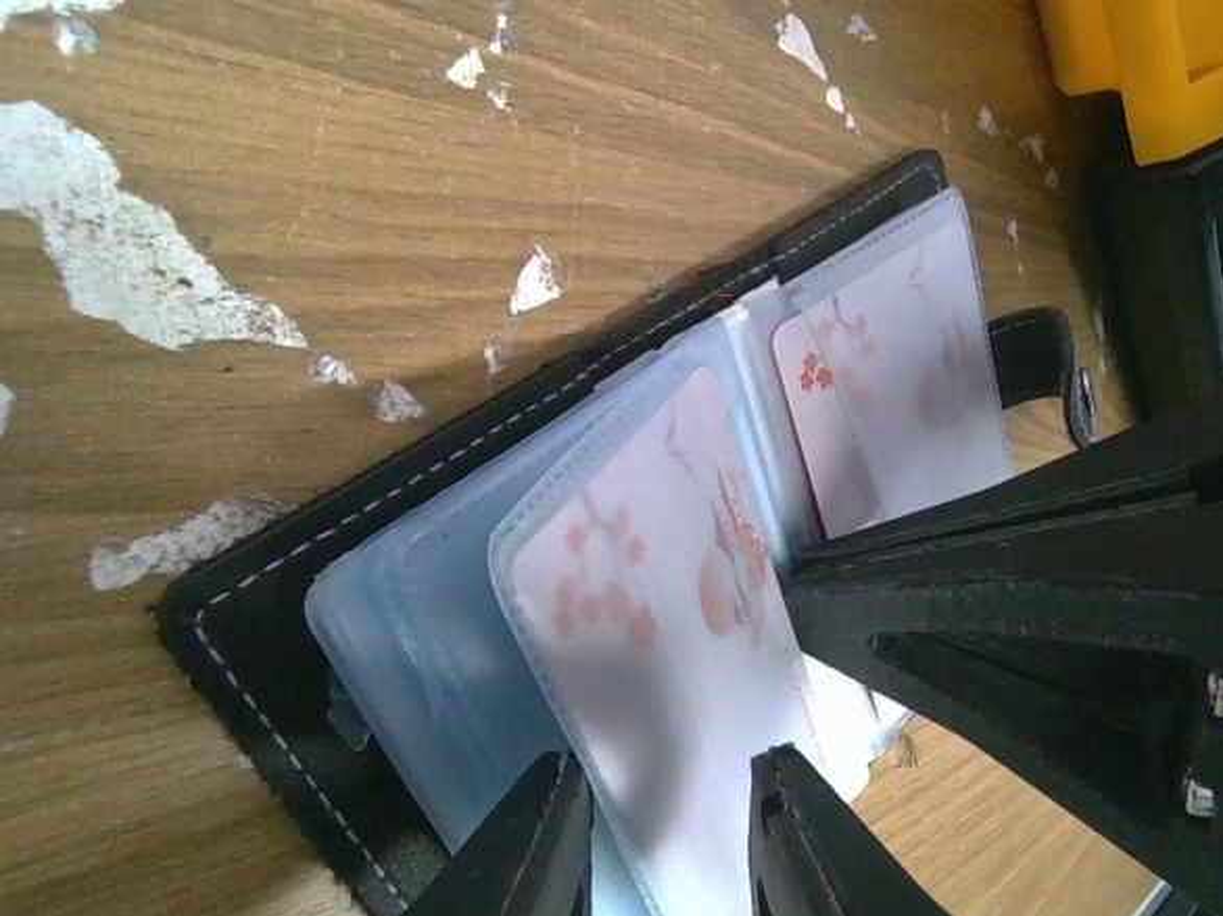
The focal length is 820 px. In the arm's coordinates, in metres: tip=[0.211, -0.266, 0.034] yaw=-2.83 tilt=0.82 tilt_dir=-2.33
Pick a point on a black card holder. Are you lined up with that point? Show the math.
Black card holder: at (234, 616)
Where the gripper would land if it went straight down: (643, 790)
Error right in the image ≈ -0.039 m
Error up in the image ≈ 0.024 m
Image right, in the arm's axes = (cos(yaw), sin(yaw)) = (cos(-2.83), sin(-2.83)) = (-0.952, -0.307)
Image up, in the arm's axes = (-sin(yaw), cos(yaw)) = (0.307, -0.952)
Move = error right × image right + error up × image up = -0.039 × (-0.952, -0.307) + 0.024 × (0.307, -0.952) = (0.044, -0.011) m
Target = tip + move = (0.211, -0.266) + (0.044, -0.011) = (0.255, -0.277) m
Length of the move = √(0.044² + (-0.011)²) = 0.045 m
Lined up (within 0.02 m)? 0.045 ≥ 0.02, so no
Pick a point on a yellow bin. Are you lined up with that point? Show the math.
Yellow bin: at (1198, 67)
Where the gripper would land if it went straight down: (643, 790)
Error right in the image ≈ 0.134 m
Error up in the image ≈ 0.116 m
Image right, in the arm's axes = (cos(yaw), sin(yaw)) = (cos(-2.83), sin(-2.83)) = (-0.952, -0.307)
Image up, in the arm's axes = (-sin(yaw), cos(yaw)) = (0.307, -0.952)
Move = error right × image right + error up × image up = 0.134 × (-0.952, -0.307) + 0.116 × (0.307, -0.952) = (-0.092, -0.152) m
Target = tip + move = (0.211, -0.266) + (-0.092, -0.152) = (0.119, -0.418) m
Length of the move = √((-0.092)² + (-0.152)²) = 0.178 m
Lined up (within 0.02 m)? 0.178 ≥ 0.02, so no
